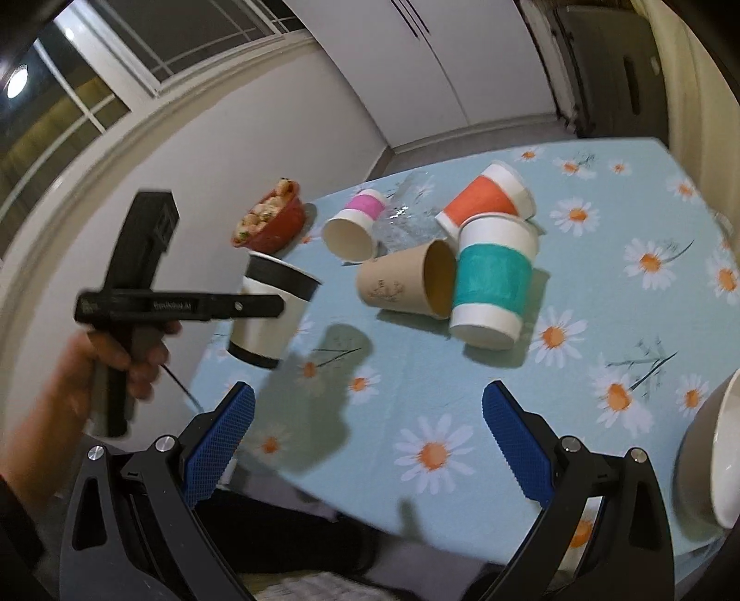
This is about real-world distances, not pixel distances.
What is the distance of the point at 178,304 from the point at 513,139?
4.900 feet

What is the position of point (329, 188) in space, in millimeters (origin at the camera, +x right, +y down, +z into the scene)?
(-165, -530, 1186)

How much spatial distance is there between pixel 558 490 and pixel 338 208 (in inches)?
20.90

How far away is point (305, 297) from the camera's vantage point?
0.241 meters

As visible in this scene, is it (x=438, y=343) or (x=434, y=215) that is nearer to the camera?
(x=438, y=343)

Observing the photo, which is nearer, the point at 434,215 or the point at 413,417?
the point at 413,417

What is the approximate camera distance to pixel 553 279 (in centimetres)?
21.8

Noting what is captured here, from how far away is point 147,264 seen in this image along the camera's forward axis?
16.9cm

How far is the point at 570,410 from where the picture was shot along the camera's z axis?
0.509 feet

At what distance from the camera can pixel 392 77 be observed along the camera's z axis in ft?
3.700

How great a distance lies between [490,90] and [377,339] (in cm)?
147.3

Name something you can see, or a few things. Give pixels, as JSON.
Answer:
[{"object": "white bowl", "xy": [722, 458]}]

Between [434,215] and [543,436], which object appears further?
[434,215]

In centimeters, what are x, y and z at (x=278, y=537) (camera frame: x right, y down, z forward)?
(-14.4, 37.7, 33.4)

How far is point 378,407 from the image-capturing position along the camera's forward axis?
0.805 ft

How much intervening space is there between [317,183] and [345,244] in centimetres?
89.7

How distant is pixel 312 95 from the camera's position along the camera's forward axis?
1.062 metres

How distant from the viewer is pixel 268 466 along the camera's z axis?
0.266m
